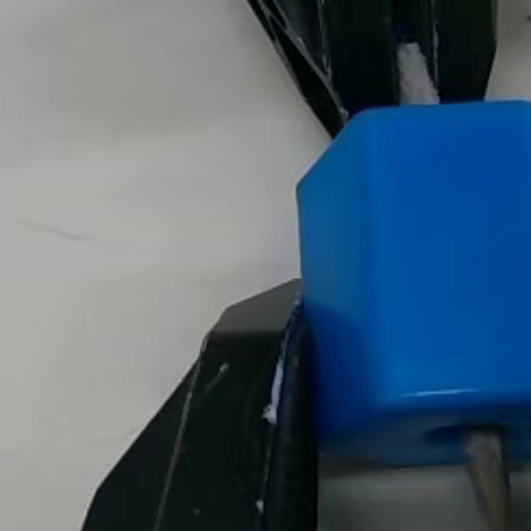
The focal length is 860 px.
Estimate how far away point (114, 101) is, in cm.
11.7
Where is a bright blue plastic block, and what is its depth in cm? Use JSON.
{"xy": [455, 286], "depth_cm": 7.5}
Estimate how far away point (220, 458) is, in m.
0.065
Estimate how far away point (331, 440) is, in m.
0.080
